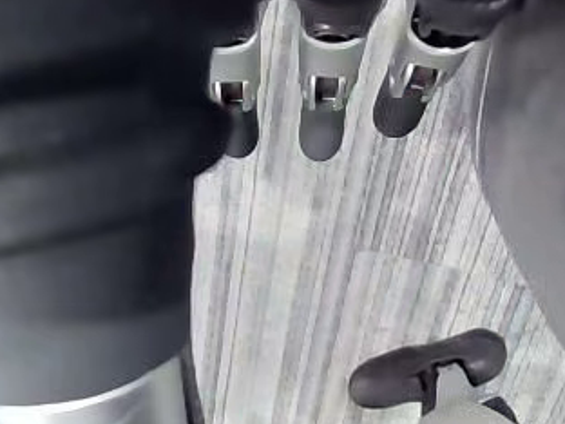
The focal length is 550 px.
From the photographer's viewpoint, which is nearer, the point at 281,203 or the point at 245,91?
the point at 245,91

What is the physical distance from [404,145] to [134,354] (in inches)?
22.08

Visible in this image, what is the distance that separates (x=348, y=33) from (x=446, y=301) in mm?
530

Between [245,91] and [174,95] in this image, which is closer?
[174,95]

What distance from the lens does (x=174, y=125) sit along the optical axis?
0.058 metres

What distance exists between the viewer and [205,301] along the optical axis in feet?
2.232

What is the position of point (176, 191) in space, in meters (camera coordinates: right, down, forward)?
(-0.012, -0.002, 0.060)

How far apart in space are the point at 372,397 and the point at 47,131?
65.2cm

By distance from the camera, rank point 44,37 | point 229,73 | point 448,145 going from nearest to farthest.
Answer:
1. point 44,37
2. point 229,73
3. point 448,145

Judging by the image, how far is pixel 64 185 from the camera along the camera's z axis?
0.166 ft

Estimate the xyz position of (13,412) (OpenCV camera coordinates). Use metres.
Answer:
(-0.030, 0.022, 0.058)

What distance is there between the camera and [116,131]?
0.053m

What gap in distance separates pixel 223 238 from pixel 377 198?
184 mm

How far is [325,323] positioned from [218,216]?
181mm

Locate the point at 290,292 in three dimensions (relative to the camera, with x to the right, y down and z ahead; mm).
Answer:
(9, 96, 654)

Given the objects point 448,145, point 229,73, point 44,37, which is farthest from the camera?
point 448,145

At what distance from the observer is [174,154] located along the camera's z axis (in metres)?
0.059

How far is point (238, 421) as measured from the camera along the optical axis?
70.7 centimetres

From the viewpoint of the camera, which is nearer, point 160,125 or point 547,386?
point 160,125

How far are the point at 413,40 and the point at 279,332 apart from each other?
21.98 inches

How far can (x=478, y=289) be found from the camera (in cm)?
61.5

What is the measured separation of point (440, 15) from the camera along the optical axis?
0.122 metres

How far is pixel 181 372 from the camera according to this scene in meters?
0.068
